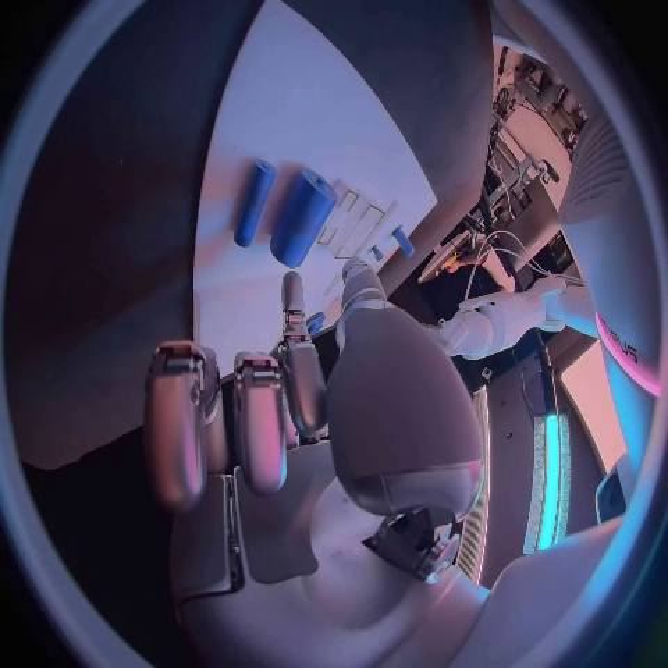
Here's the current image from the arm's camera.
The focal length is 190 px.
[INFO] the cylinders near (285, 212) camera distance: 12 cm.
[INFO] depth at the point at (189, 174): 7 cm.
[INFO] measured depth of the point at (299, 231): 13 cm.
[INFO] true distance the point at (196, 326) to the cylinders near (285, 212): 14 cm.
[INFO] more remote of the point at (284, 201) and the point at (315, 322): The point at (315, 322).
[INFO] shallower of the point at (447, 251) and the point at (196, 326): The point at (196, 326).
